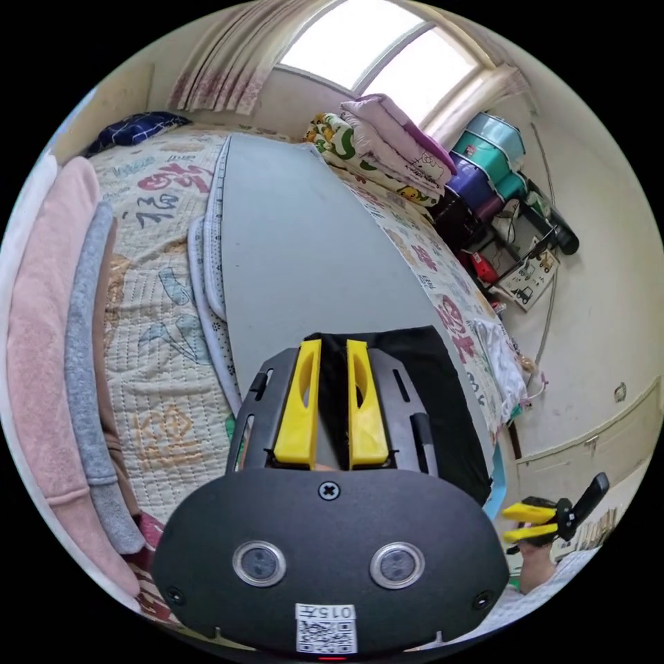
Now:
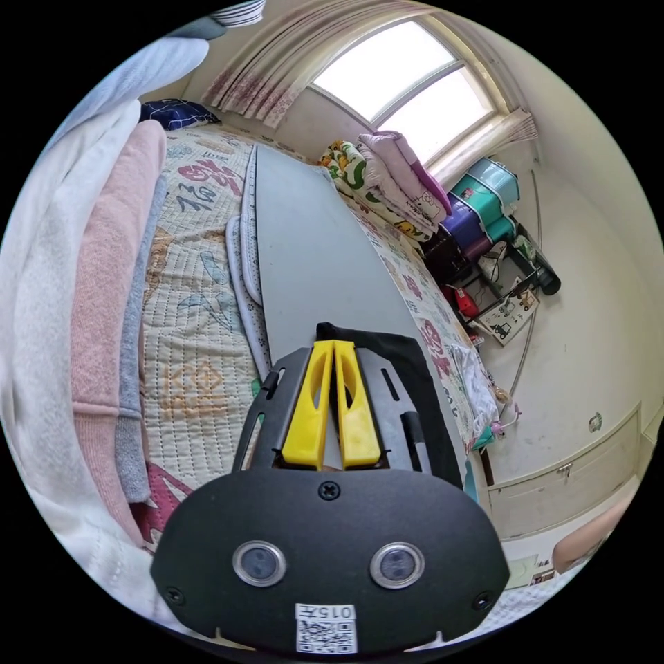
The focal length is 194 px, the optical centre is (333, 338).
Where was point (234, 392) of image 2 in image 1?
[206, 436]
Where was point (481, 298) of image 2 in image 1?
[499, 261]
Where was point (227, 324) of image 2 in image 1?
[191, 354]
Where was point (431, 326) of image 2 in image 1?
[449, 301]
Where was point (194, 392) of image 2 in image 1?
[165, 441]
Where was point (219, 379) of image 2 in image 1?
[188, 423]
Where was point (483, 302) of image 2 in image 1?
[501, 266]
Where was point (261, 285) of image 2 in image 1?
[224, 295]
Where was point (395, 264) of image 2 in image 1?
[402, 235]
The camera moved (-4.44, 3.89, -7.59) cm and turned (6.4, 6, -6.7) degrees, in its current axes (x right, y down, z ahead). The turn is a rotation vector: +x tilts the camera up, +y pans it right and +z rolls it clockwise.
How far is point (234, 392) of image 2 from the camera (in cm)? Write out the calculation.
In image 1: (206, 436)
Lens distortion: too large to triangulate
Depth by eye ≈ 21.8 cm
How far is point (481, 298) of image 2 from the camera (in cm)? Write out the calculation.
In image 1: (499, 261)
Lens distortion: too large to triangulate
Depth by eye ≈ 223.2 cm
